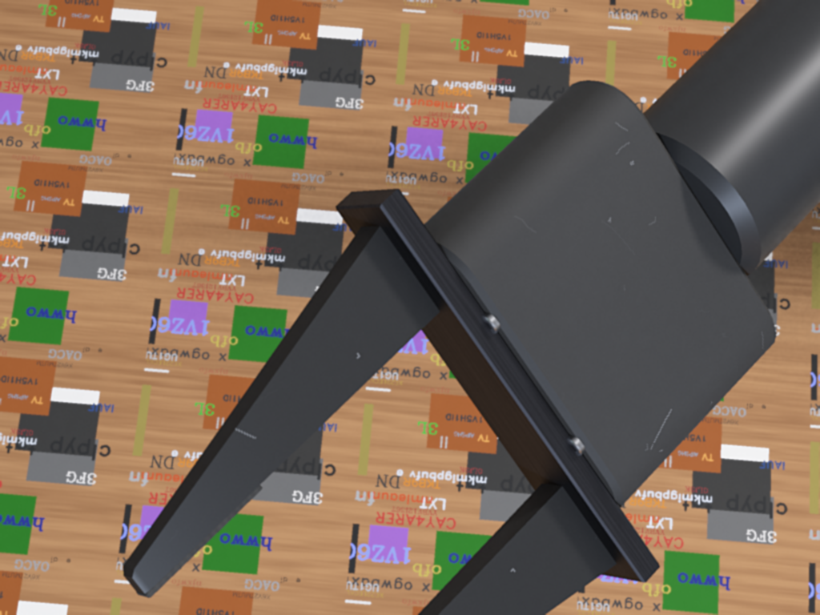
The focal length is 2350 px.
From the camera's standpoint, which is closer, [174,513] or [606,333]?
[174,513]

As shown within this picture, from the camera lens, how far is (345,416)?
5.457 ft

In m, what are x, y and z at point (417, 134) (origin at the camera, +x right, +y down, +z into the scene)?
(0.006, -0.130, 1.761)

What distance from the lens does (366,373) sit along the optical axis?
0.481 meters

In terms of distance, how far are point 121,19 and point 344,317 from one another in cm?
135.4

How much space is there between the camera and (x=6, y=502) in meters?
1.630

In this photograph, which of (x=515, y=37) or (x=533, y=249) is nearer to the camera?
(x=533, y=249)

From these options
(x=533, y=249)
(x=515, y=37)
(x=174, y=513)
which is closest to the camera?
(x=174, y=513)

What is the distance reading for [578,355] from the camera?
0.498 metres

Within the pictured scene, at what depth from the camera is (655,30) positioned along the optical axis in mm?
1805

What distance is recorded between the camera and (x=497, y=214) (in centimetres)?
48.9

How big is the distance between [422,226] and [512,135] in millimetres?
1289

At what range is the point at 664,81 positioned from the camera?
1.786 m

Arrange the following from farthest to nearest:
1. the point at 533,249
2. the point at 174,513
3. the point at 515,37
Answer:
the point at 515,37 > the point at 533,249 > the point at 174,513

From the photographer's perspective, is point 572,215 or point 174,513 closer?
point 174,513

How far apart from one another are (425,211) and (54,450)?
32.4 cm

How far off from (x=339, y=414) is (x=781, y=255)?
349 mm

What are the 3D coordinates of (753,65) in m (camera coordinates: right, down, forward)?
(0.077, -0.054, 0.522)

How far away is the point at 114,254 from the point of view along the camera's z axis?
1.713m

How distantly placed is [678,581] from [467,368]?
1.145m

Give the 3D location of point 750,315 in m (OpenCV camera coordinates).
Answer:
(0.076, 0.002, 0.522)

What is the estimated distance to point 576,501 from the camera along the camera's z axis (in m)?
0.506

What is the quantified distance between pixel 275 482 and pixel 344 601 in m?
0.100
